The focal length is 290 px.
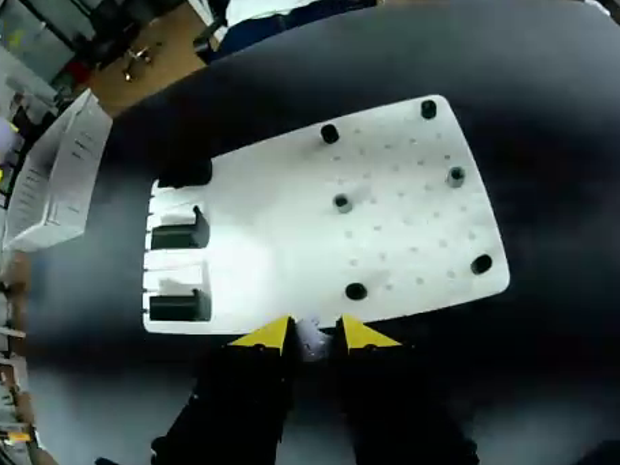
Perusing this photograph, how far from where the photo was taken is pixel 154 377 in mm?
219

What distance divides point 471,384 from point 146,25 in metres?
4.373

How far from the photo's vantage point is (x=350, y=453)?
0.153 meters

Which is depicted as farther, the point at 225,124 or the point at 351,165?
the point at 225,124

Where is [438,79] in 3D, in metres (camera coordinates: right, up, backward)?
(0.113, 0.135, -0.210)

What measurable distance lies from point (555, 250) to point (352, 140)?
0.571ft

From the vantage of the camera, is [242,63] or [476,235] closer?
[476,235]

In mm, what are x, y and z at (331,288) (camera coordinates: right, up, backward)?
(14, -37, -187)

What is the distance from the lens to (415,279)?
0.559 feet

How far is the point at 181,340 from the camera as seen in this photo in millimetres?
220

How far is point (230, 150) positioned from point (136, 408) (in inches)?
11.24

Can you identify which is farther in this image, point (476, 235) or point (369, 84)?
point (369, 84)

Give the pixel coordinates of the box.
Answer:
(63, 165)

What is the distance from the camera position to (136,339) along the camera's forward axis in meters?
0.238

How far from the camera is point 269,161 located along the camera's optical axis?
0.762ft

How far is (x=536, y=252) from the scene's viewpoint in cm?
15.0

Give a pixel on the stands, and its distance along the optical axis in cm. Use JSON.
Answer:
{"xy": [180, 235], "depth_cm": 21.2}

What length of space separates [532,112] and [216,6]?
1.958 m

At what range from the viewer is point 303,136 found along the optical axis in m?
0.228

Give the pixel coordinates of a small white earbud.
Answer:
(312, 332)
